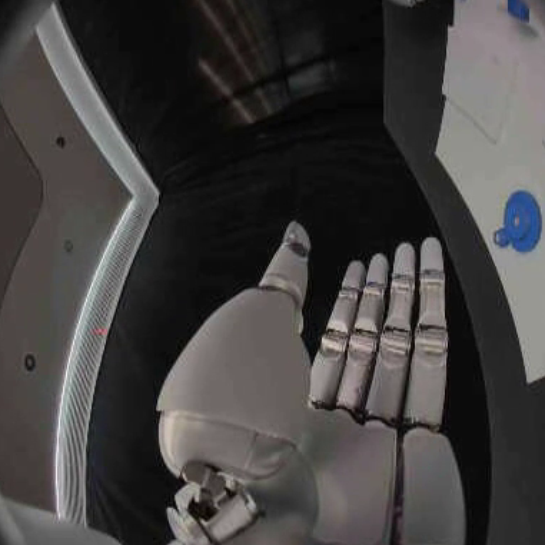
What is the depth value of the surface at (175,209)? Roughly 1.38 m.
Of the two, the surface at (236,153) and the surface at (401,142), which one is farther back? I'd go with the surface at (236,153).
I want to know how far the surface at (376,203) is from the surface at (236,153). ~1.00 m
